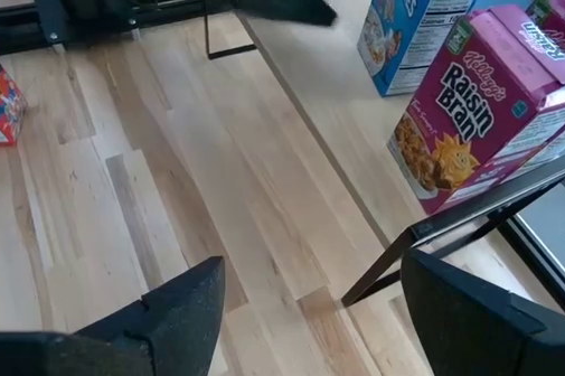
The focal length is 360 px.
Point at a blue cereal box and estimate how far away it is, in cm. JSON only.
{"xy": [406, 24], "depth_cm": 27.8}
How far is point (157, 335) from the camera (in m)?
0.06
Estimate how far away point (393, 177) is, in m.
0.29
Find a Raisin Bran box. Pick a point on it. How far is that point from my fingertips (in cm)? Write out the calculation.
Where the fingertips would meet: pixel (316, 263), depth ≈ 10.9 cm
Raisin Bran box: pixel (506, 88), depth ≈ 18.4 cm
Ahead = object depth - fingertip depth = 18.4 - 10.9 = 7.5 cm
Right of the fingertips ≈ 10.5 cm
Down from the fingertips ≈ -7.6 cm
Straight-line distance = √(ahead² + right² + down²) = √(7.5² + 10.5² + (-7.6)²) = 15.0 cm
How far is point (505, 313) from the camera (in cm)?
6.5
